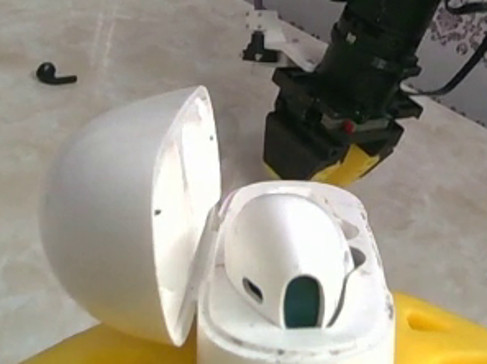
Dragging a cursor across the photo from the left edge to the right edge, which would it pass first, the black earbud located at x=48, y=76 or the white earbud located at x=289, y=259?
A. the white earbud
B. the black earbud
Answer: B
In a depth visualization where nearer surfaces are drawn brighter, which would appear brighter, the white earbud located at x=289, y=259 or the black earbud located at x=48, y=76?
A. the black earbud
B. the white earbud
Answer: B
Split the photo with one vertical cut so the white earbud located at x=289, y=259 and the black earbud located at x=48, y=76 land in different parts: is the white earbud located at x=289, y=259 in the right or left part?
A. left
B. right
Answer: B
